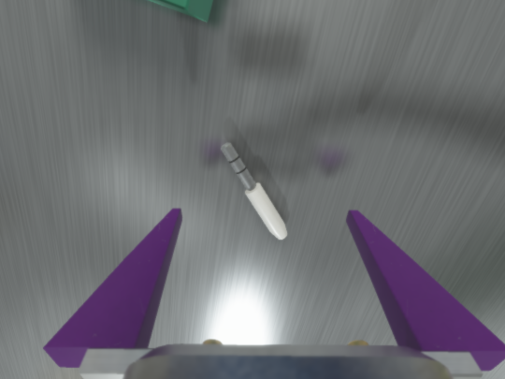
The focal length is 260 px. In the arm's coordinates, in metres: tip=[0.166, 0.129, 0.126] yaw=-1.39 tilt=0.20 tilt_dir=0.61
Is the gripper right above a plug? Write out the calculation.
Plug: pixel (256, 194)
Where the gripper would land: (265, 186)
Gap right in the picture ≈ -0.005 m
Gap up in the picture ≈ 0.000 m
Picture right, in the arm's axes = (cos(yaw), sin(yaw)) = (cos(-1.39), sin(-1.39)) = (0.180, -0.984)
Picture up, in the arm's axes = (-sin(yaw), cos(yaw)) = (0.984, 0.180)
Move = gap right × picture right + gap up × picture up = -0.005 × (0.180, -0.984) + 0.000 × (0.984, 0.180) = (-0.001, 0.005) m
Goal = tip + move = (0.166, 0.129) + (-0.001, 0.005) = (0.165, 0.134) m
Length of the move = √((-0.001)² + 0.005²) = 0.005 m
Lined up (within 0.02 m)? 0.005 < 0.02, so yes
